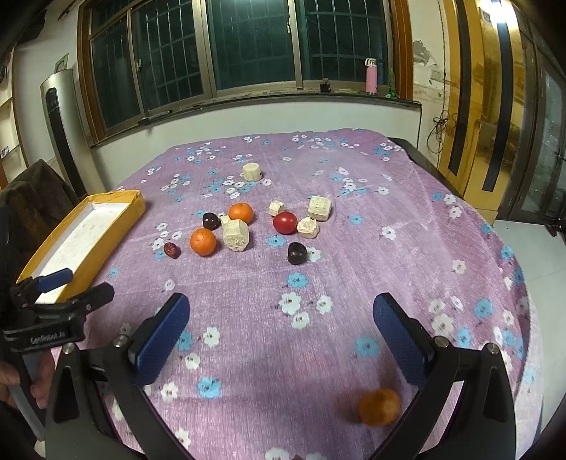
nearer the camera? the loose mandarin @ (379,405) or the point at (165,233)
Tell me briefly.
The loose mandarin @ (379,405), I think.

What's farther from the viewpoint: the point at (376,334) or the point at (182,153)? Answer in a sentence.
It's the point at (182,153).

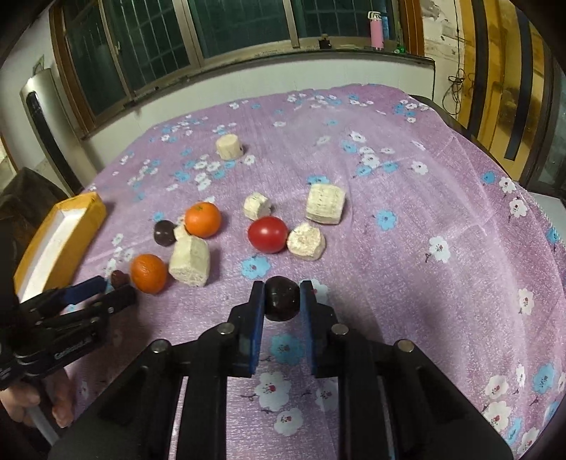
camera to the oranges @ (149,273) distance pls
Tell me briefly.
0.150 m, roughly.

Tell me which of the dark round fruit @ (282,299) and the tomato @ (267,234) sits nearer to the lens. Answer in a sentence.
Pretty sure it's the dark round fruit.

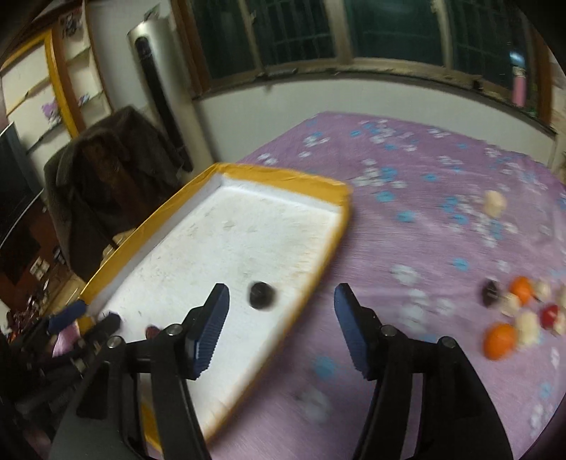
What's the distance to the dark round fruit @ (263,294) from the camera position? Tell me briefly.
Maybe 0.183 m.

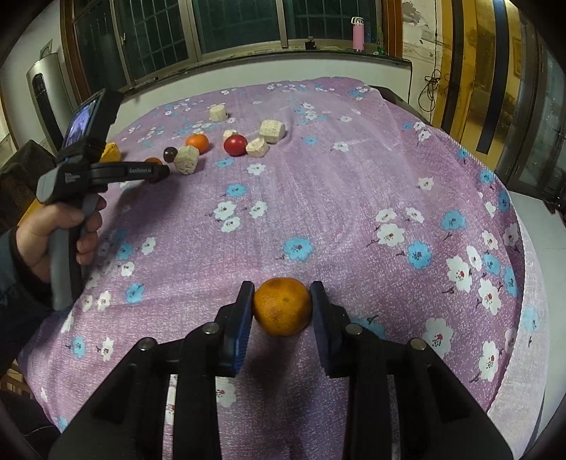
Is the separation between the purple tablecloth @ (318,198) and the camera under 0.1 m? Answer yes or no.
no

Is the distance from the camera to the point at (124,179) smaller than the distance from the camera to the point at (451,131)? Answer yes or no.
yes

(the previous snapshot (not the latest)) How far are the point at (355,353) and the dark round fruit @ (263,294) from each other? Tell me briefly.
Around 0.115 m.

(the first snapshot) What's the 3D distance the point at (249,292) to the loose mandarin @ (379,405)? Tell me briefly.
0.165 m or so.

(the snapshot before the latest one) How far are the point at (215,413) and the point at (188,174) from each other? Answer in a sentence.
That's roughly 1.861 m.

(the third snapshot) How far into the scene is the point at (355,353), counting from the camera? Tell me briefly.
0.078 m.

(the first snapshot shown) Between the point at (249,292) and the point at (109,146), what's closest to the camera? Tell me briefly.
Closer: the point at (249,292)

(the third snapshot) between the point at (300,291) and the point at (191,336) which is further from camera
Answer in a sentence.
I'd go with the point at (300,291).

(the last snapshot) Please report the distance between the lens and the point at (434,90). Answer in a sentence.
It's about 0.870 m away.

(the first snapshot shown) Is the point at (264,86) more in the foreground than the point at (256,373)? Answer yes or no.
no

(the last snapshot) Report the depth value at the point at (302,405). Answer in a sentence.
It's about 0.091 m away.

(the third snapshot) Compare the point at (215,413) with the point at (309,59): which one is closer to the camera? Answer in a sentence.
That would be the point at (215,413).

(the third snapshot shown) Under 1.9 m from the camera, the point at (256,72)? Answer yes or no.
yes

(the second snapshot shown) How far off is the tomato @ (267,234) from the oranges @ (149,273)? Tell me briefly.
approx 0.102 m

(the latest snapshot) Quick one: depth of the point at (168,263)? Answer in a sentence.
It's roughly 0.166 m from the lens.

